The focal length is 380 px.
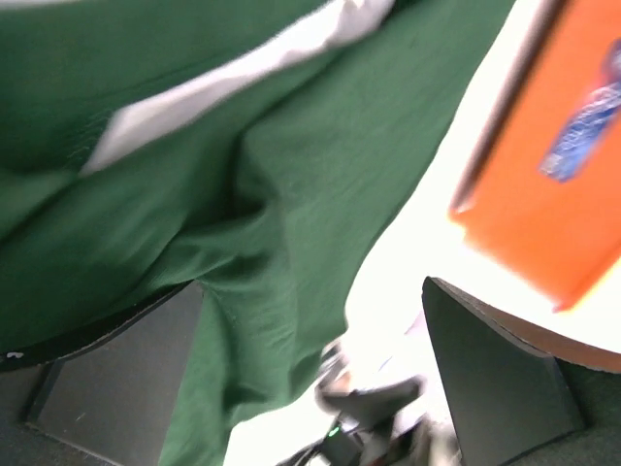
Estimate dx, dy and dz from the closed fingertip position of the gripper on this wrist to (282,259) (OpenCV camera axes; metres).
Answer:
(-0.011, -0.008, 0.014)

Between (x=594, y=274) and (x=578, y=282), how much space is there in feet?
0.06

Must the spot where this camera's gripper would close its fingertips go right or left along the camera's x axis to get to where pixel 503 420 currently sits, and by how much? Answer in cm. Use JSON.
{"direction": "right", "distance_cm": 4.5}

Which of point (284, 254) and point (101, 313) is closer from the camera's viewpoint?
point (101, 313)

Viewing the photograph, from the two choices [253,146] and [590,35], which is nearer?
[253,146]

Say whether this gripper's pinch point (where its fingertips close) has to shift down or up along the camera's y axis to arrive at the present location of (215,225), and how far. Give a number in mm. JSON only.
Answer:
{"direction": "up", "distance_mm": 22}

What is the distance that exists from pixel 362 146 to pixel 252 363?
5.02 inches

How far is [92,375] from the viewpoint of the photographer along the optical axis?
0.08 meters

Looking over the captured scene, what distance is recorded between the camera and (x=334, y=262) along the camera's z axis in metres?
0.23

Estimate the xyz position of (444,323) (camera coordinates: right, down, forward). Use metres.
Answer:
(0.042, 0.027, 0.122)

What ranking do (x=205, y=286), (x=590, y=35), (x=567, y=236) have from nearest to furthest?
(x=205, y=286), (x=590, y=35), (x=567, y=236)

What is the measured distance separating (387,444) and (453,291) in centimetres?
33.5

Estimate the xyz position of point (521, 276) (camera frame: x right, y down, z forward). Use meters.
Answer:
(0.237, 0.042, 0.430)

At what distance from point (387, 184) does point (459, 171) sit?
20.4cm

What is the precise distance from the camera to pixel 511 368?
0.08m

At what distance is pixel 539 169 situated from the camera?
0.37 m

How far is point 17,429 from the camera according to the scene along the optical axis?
0.06m

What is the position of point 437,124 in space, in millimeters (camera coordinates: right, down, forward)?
(80, -74, 245)

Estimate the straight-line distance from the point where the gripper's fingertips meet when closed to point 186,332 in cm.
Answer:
4.8

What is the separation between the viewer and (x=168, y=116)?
10.2 centimetres

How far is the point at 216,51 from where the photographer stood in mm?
103

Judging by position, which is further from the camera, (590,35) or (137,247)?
(590,35)

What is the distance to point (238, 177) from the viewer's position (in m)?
0.13

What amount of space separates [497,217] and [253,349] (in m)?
0.34

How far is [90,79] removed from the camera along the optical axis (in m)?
0.08

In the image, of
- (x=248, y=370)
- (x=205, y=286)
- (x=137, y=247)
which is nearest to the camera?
(x=137, y=247)
